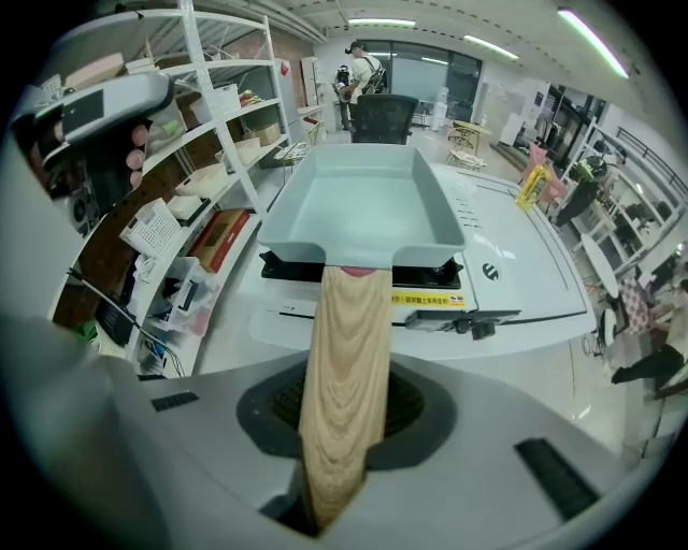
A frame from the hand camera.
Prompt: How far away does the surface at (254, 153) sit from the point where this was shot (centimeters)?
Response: Somewhere near 106.3 cm.

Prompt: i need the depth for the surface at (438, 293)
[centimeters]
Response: Maybe 14.7 cm.

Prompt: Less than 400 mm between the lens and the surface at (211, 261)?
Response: No.

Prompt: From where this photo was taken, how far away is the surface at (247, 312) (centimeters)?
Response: The camera is 107.3 cm from the surface at (247, 312).

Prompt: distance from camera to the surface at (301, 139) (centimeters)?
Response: 199.9 cm.

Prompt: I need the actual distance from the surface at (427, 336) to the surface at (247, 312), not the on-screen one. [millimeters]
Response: The distance is about 1243 mm.

